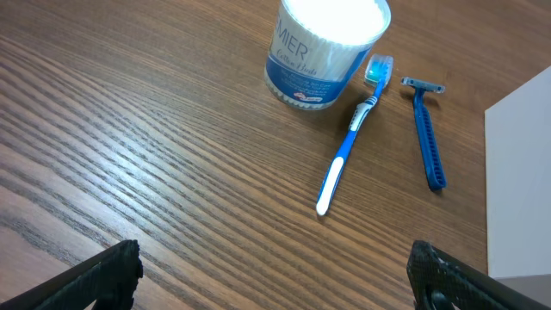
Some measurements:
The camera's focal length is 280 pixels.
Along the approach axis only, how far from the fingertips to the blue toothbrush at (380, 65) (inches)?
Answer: 8.8 inches.
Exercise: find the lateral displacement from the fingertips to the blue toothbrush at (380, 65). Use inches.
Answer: Right: 4.2 inches.
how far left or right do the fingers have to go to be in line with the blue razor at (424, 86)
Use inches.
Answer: Right: 5.7 inches.
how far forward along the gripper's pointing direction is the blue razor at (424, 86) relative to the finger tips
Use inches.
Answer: 8.0 inches.
